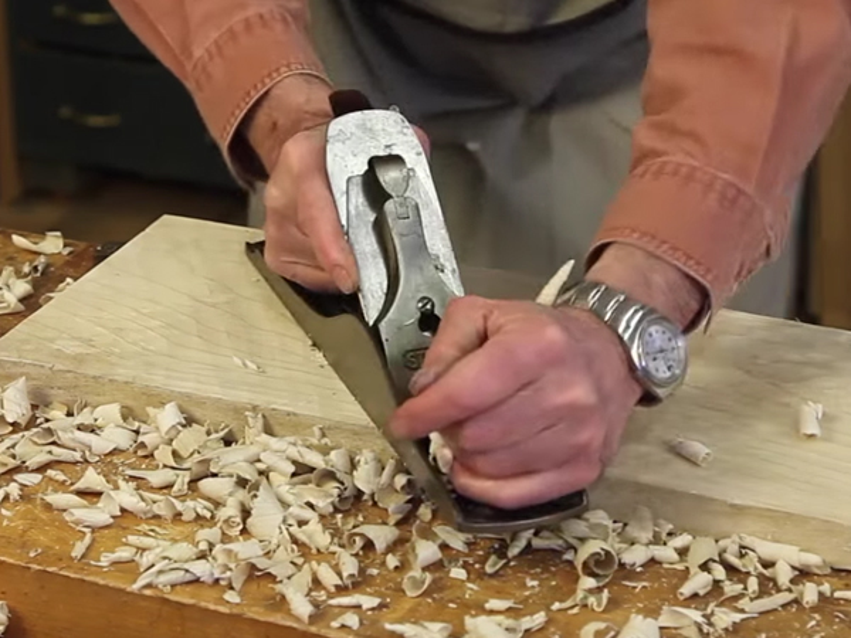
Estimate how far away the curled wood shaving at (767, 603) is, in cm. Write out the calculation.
Edges: (739, 609), (796, 595)
Real size ≈ 3.4 cm
Apparent size = √((796 - 739)² + (609 - 595)²) = 59 px
Focal length ≈ 1380 px
Depth = focal length · real size / apparent size = 1380 · 3.4 / 59 = 79.5 cm
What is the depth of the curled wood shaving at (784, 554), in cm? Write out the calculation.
Edges: (740, 544), (829, 565)
Real size ≈ 5.6 cm
Apparent size = √((829 - 740)² + (565 - 544)²) = 91 px
Depth = focal length · real size / apparent size = 1380 · 5.6 / 91 = 84.9 cm
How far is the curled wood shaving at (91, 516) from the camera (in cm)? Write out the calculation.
Edges: (64, 517), (113, 517)
Real size ≈ 3.0 cm
Apparent size = 113 - 64 = 49 px
Depth = focal length · real size / apparent size = 1380 · 3.0 / 49 = 84.5 cm
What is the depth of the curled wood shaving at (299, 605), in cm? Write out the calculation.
Edges: (279, 586), (314, 613)
Real size ≈ 2.4 cm
Apparent size = √((314 - 279)² + (613 - 586)²) = 44 px
Depth = focal length · real size / apparent size = 1380 · 2.4 / 44 = 75.3 cm
